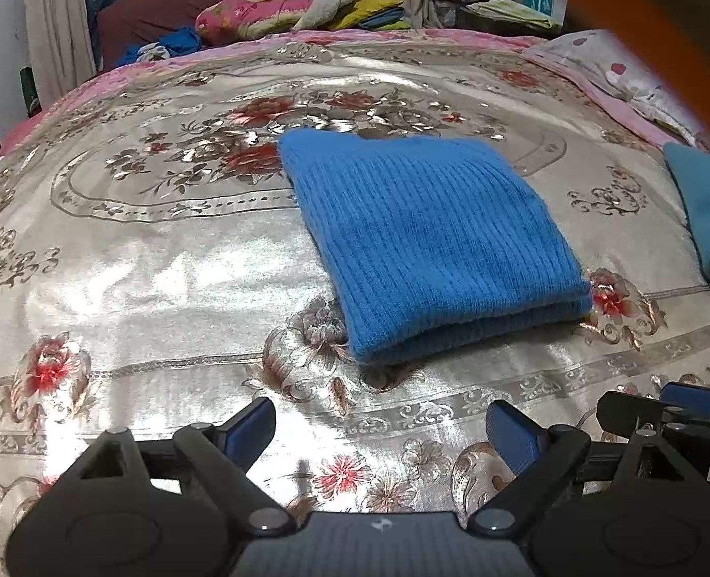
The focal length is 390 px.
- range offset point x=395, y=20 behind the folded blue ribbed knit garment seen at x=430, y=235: 1297 millimeters.
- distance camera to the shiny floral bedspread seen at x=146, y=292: 254 millimeters.
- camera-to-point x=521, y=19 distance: 1165 millimeters.
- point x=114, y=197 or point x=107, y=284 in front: Point x=107, y=284.
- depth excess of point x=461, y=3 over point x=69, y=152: 1015 millimeters.
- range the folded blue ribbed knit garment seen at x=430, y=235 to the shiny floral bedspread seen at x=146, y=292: 203 millimeters.
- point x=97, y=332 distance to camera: 231 millimeters.
